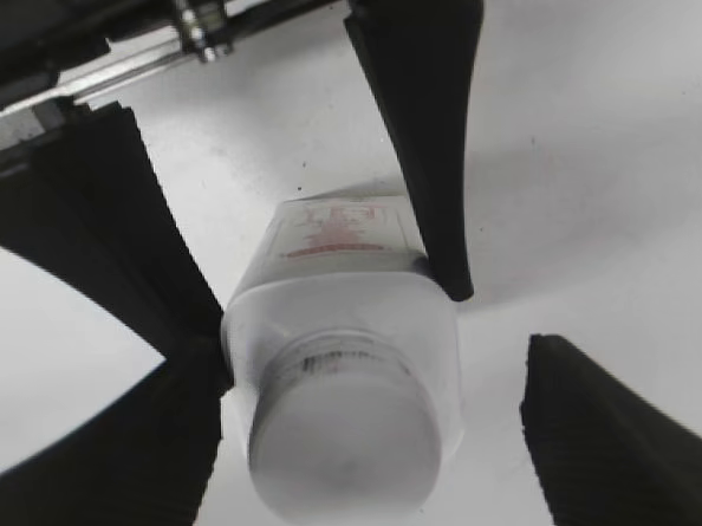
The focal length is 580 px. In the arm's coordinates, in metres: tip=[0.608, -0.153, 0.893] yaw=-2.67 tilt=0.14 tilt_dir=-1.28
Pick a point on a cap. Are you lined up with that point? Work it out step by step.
Cap: pixel (343, 455)
Spot straight below the gripper: (375, 383)
Error right in the picture ≈ -0.008 m
Error up in the picture ≈ -0.008 m
Picture right, in the arm's axes = (cos(yaw), sin(yaw)) = (cos(-2.67), sin(-2.67)) = (-0.891, -0.454)
Picture up, in the arm's axes = (-sin(yaw), cos(yaw)) = (0.454, -0.891)
Move = error right * picture right + error up * picture up = -0.008 * (-0.891, -0.454) + (-0.008) * (0.454, -0.891) = (0.003, 0.011) m
Goal = tip + move = (0.608, -0.153) + (0.003, 0.011) = (0.611, -0.142) m
Length of the move = sqrt(0.003^2 + 0.011^2) = 0.011 m
Lined up (within 0.02 m)? 0.011 < 0.02, so yes
